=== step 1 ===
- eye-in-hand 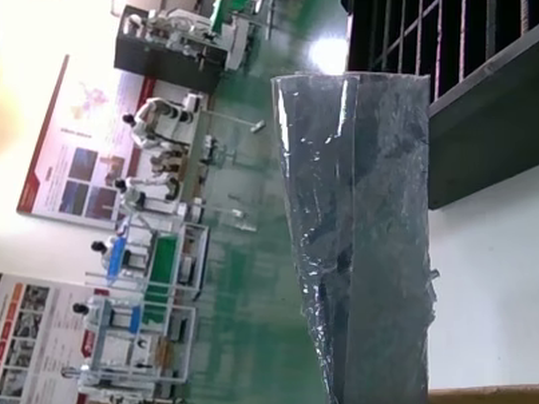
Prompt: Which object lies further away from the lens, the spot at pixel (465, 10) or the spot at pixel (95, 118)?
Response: spot at pixel (95, 118)

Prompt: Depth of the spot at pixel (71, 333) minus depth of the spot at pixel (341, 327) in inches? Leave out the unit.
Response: 231.5

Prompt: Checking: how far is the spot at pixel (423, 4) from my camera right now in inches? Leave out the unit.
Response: 21.8

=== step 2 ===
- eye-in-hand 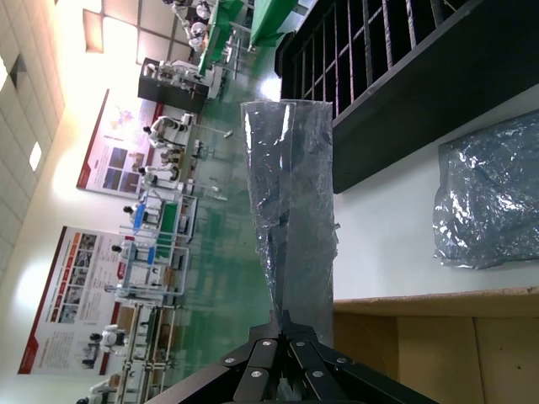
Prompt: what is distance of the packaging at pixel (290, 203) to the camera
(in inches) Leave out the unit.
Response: 6.9

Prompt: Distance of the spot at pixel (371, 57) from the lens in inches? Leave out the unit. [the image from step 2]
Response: 17.3

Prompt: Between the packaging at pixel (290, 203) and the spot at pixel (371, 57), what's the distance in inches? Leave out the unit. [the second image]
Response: 13.8

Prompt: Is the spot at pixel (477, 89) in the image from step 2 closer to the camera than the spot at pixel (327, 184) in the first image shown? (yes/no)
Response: No

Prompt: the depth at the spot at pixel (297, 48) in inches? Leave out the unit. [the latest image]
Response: 25.6

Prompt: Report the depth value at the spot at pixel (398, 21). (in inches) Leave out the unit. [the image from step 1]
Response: 23.9

